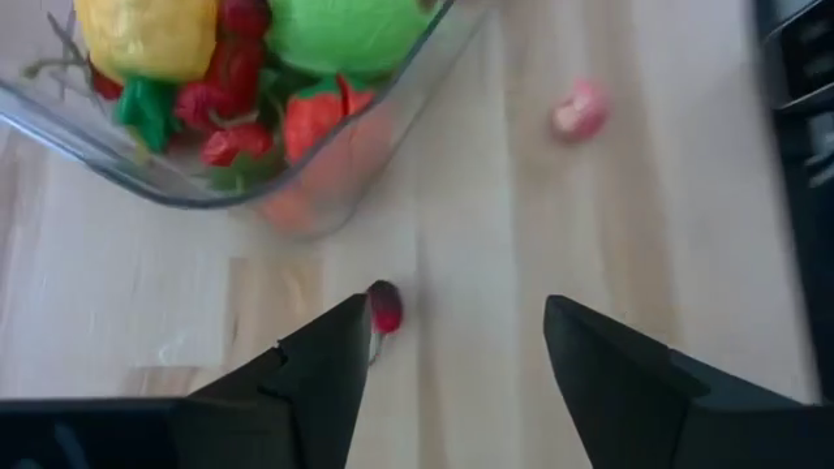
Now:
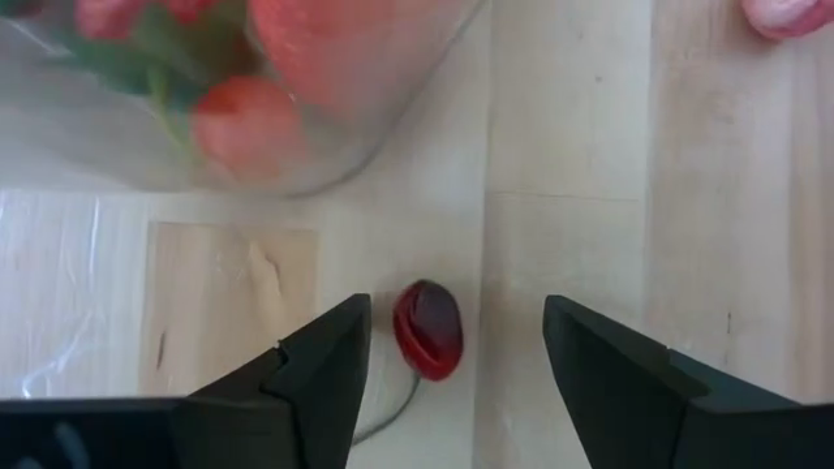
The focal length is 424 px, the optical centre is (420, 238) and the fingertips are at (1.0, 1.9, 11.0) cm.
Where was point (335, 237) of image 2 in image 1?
[333, 262]
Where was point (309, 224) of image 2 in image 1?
[317, 255]
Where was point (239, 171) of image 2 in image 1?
[279, 224]
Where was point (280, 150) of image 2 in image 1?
[302, 213]
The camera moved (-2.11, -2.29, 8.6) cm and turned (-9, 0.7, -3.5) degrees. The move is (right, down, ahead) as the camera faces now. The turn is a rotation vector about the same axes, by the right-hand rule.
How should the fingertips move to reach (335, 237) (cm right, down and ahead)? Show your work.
Same point in image 1: (333, 262)
Lens distortion: small
With the camera's turn undone = (333, 262) rotated by (9, -0.7, 3.5) degrees = (328, 190)
Disparity in y = 190 - 237 = -47 px
Pixels from centre = 190 - 238 = -48 px
Depth = (focal length * move down - pixels from centre * move ahead) / disparity = (424 * (-2.29) - (-48) * 8.6) / (-47) = (-970.96 - (-412.8)) / (-47) = -558.16 / (-47) = 11.9 cm
Right of the camera = (x - centre x) * depth / focal length = (335 - 420) * 11.9 / 424 = -2.4 cm
Down from the camera = (y - centre y) * depth / focal length = (237 - 238) * 11.9 / 424 = 0.0 cm
From the fingertips = (right, down, depth) - fingertips = (-2.4, 0.0, 11.9) - (1.0, 1.9, 11.0) = (-3.4, -1.9, 0.9) cm
Between the fingers? no
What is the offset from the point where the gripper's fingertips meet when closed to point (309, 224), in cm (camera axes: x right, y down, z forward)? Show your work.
Same point in image 1: (317, 255)
Lens distortion: small
With the camera's turn undone = (317, 255) rotated by (9, -0.7, 3.5) degrees = (312, 182)
Disparity in y = 182 - 224 = -42 px
Pixels from centre = 182 - 238 = -56 px
Depth = (focal length * move down - pixels from centre * move ahead) / disparity = (424 * (-2.29) - (-56) * 8.6) / (-42) = (-970.96 - (-481.6)) / (-42) = -489.36 / (-42) = 11.7 cm
Right of the camera = (x - centre x) * depth / focal length = (309 - 420) * 11.7 / 424 = -3.1 cm
Down from the camera = (y - centre y) * depth / focal length = (224 - 238) * 11.7 / 424 = -0.4 cm
From the fingertips = (right, down, depth) - fingertips = (-3.1, -0.4, 11.7) - (1.0, 1.9, 11.0) = (-4.1, -2.3, 0.7) cm
Between the fingers? no
